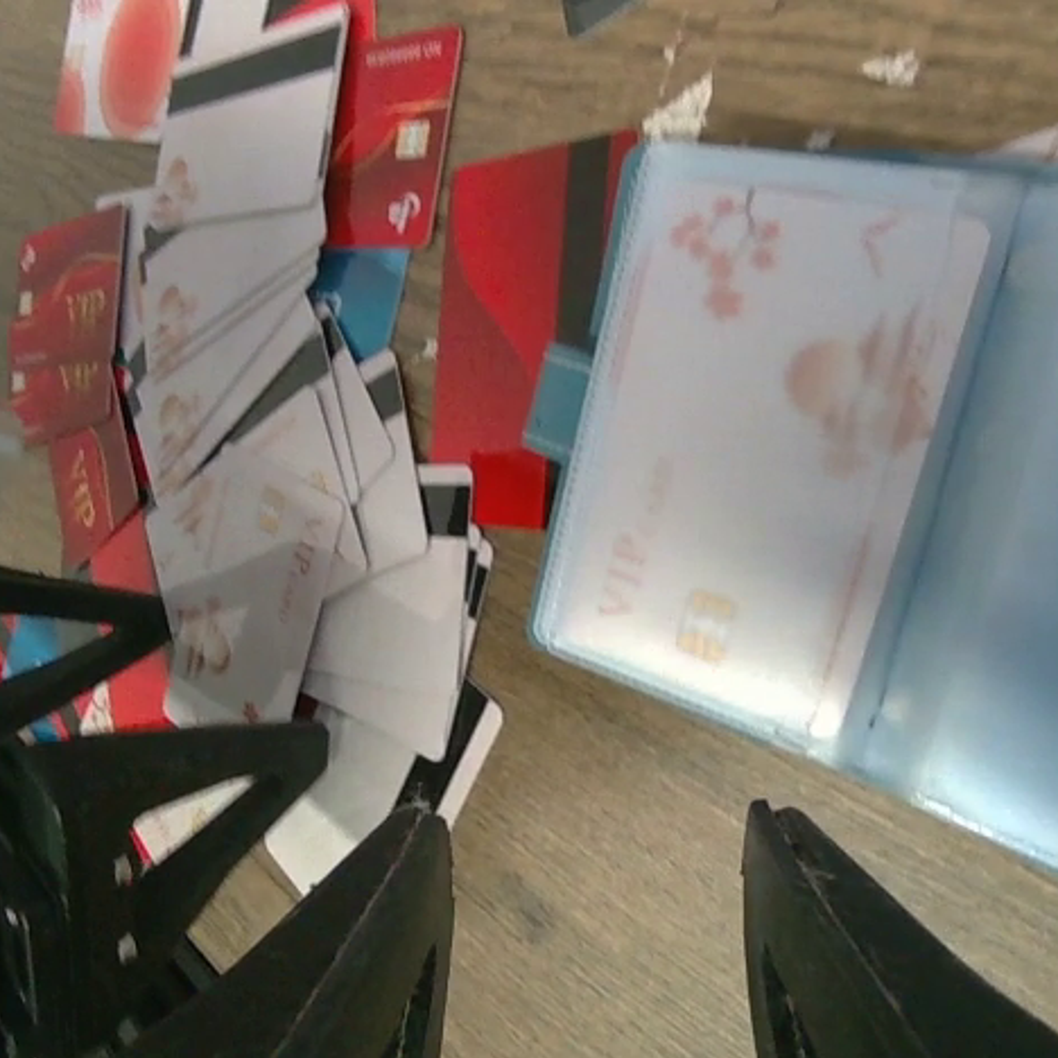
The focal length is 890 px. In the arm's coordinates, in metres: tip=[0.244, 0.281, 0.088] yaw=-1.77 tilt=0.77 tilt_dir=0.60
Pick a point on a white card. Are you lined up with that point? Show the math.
White card: pixel (252, 111)
Going straight down, the gripper lands at: (819, 770)
Offset right in the image ≈ -0.165 m
Offset up in the image ≈ 0.170 m
Image right, in the arm's axes = (cos(yaw), sin(yaw)) = (cos(-1.77), sin(-1.77)) = (-0.198, -0.980)
Image up, in the arm's axes = (-sin(yaw), cos(yaw)) = (0.980, -0.198)
Move = offset right · image right + offset up · image up = -0.165 · (-0.198, -0.980) + 0.170 · (0.980, -0.198) = (0.199, 0.128) m
Goal = tip + move = (0.244, 0.281) + (0.199, 0.128) = (0.443, 0.409) m
Length of the move = √(0.199² + 0.128²) = 0.237 m
Lined up (within 0.02 m)? 0.237 ≥ 0.02, so no
